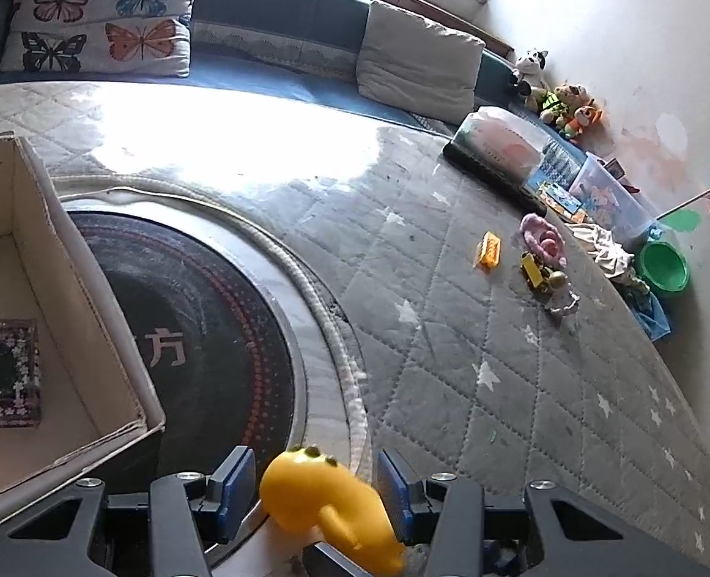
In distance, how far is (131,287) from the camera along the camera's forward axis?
239 mm

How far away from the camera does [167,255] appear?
10.58 inches

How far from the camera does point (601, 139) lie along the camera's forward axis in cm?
196.6

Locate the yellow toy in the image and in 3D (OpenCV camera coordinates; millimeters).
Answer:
[333,505], at (-7, 83, 161)

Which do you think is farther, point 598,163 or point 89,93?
point 598,163

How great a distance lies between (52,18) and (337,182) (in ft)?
4.193

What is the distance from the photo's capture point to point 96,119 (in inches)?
13.46

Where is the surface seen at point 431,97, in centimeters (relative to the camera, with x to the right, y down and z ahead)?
(34.6, -85.0, 187.5)

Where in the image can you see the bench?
(437, 346)

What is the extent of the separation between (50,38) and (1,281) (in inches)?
51.53

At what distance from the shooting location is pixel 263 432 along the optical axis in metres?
0.213

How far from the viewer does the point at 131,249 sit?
0.260 meters

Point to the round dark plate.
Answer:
[204,333]

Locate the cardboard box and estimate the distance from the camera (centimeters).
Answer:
(94, 309), 13.9 centimeters

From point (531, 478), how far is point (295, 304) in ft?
0.625

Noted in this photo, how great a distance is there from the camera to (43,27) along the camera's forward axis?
962 millimetres

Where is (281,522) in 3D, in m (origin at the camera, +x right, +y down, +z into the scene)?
(-0.031, 0.100, 0.174)

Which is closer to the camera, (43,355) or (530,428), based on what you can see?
(43,355)

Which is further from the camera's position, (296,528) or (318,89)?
(318,89)

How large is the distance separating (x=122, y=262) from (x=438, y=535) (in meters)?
0.241

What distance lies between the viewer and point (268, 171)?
0.379 metres
